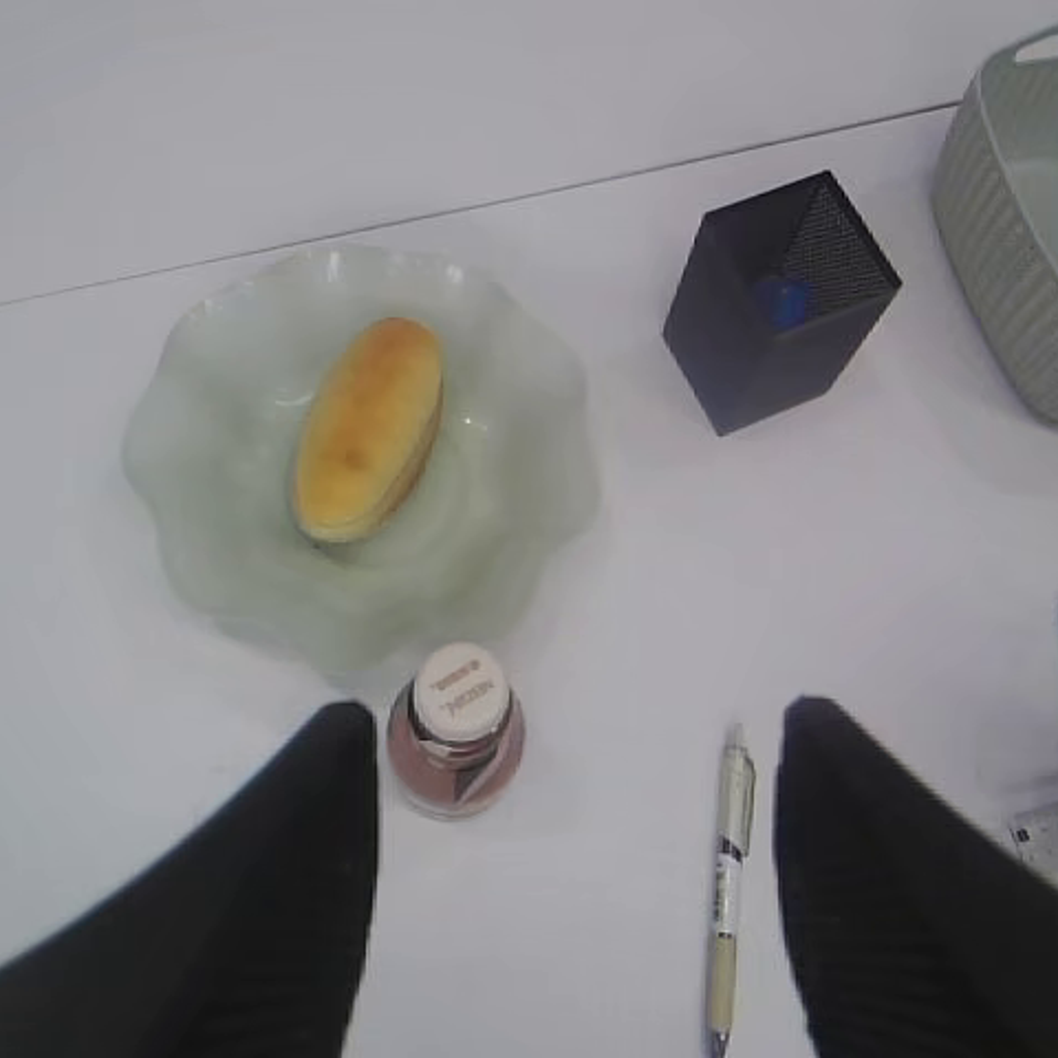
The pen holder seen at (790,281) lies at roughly 57.6 cm from the camera.
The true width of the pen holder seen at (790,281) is 11.8 cm.
